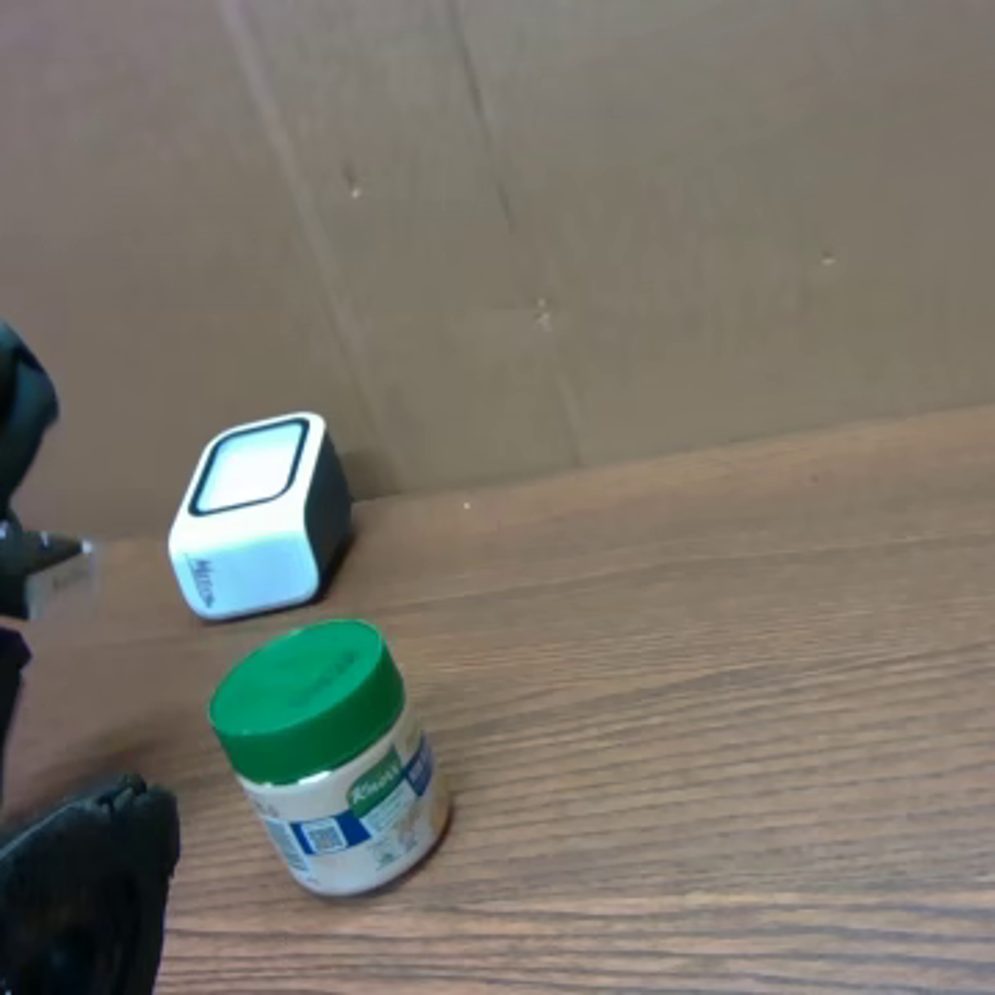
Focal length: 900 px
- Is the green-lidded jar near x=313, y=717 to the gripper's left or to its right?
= left
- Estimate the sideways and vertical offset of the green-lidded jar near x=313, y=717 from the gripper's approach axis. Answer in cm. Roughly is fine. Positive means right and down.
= (-11, 12)
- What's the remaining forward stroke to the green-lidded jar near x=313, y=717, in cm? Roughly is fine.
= 17
